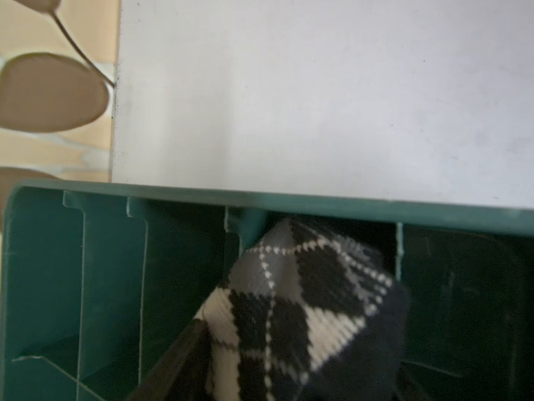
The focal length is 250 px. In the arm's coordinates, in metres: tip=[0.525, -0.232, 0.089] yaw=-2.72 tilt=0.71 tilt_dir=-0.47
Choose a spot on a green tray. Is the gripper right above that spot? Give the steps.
Green tray: at (40, 278)
Where the gripper would land: (279, 336)
Gap right in the image ≈ -0.185 m
Gap up in the image ≈ 0.001 m
Image right, in the arm's axes = (cos(yaw), sin(yaw)) = (cos(-2.72), sin(-2.72)) = (-0.912, -0.409)
Image up, in the arm's axes = (-sin(yaw), cos(yaw)) = (0.409, -0.912)
Move = gap right × image right + gap up × image up = -0.185 × (-0.912, -0.409) + 0.001 × (0.409, -0.912) = (0.169, 0.075) m
Goal = tip + move = (0.525, -0.232) + (0.169, 0.075) = (0.694, -0.157) m
Length of the move = √(0.169² + 0.075²) = 0.185 m
Lined up (within 0.02 m)? 0.185 ≥ 0.02, so no
